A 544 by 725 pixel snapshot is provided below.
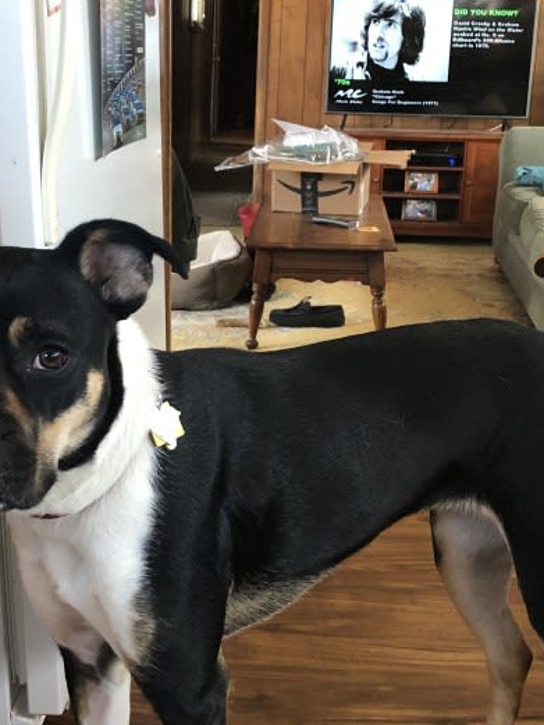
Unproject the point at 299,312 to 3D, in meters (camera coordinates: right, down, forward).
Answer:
(0.14, -0.26, 5.48)

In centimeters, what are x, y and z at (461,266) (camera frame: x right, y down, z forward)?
(125, -63, 707)

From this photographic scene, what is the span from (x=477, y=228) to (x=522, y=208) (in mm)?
1552

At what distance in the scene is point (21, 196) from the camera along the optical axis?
149 centimetres

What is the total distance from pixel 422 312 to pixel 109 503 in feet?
15.5

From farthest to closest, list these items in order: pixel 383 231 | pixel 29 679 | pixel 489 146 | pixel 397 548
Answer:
1. pixel 489 146
2. pixel 383 231
3. pixel 397 548
4. pixel 29 679

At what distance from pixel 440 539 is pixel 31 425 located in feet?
2.73

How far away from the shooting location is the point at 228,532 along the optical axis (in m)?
1.34

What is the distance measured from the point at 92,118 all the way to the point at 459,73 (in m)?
6.59

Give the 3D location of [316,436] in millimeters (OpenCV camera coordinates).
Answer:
(58, 97, 1403)

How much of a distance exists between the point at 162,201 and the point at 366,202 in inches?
99.1

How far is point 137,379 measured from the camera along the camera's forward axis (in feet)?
4.15

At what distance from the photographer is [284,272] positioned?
4475 millimetres

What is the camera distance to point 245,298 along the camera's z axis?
5859 mm

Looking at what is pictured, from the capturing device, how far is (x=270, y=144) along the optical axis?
502 centimetres

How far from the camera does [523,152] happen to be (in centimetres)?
707

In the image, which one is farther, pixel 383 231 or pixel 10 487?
pixel 383 231

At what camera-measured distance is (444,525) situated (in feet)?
5.53

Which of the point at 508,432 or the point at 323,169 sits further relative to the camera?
the point at 323,169

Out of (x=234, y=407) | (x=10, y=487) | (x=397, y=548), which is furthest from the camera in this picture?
(x=397, y=548)

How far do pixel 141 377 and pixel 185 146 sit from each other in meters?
10.2

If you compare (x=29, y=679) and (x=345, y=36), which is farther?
(x=345, y=36)

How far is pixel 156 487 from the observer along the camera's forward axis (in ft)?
4.15
